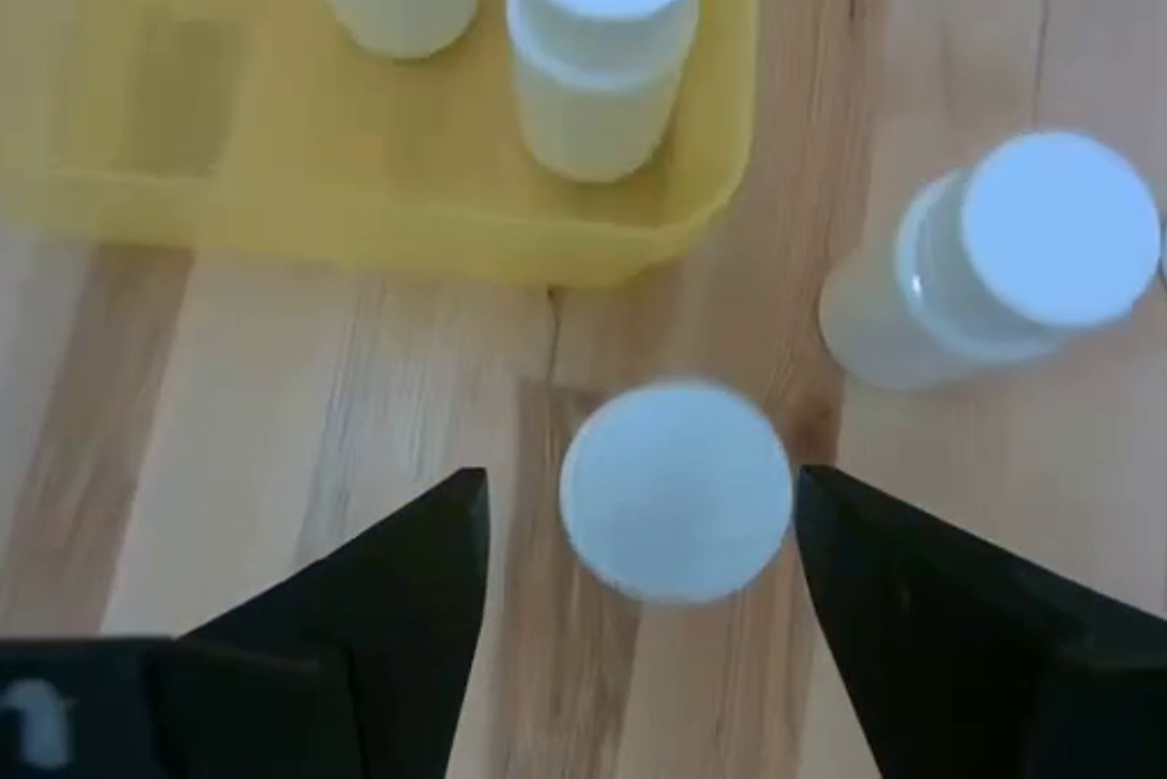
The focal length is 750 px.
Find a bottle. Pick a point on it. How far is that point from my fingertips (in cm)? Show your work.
Where the fingertips would meet: pixel (653, 501), depth ≈ 11.0 cm
Bottle: pixel (1011, 266), depth ≈ 12.7 cm
Forward = object depth - fingertip depth = 12.7 - 11.0 = 1.7 cm
Right of the fingertips ≈ 6.3 cm
Down from the fingertips ≈ -3.7 cm
Distance = √(forward² + right² + down²) = √(1.7² + 6.3² + (-3.7)²) = 7.5 cm
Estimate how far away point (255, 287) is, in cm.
19.6
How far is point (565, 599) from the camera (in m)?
0.186
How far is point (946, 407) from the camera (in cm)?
19.5
